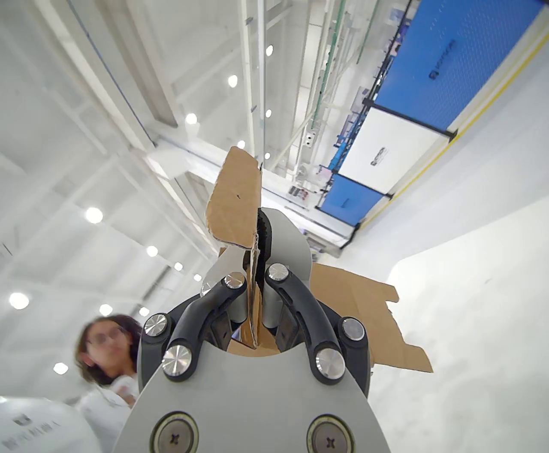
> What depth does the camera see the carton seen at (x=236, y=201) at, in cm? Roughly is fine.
10 cm, roughly.
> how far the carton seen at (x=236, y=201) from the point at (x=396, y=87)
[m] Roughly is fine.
Somewhere around 2.97 m.
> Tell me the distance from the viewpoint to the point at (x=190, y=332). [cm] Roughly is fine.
It's roughly 7 cm from the lens.
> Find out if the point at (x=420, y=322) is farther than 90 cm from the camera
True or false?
False
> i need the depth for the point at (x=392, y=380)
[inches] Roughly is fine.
About 17 in.
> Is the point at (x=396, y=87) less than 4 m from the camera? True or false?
True
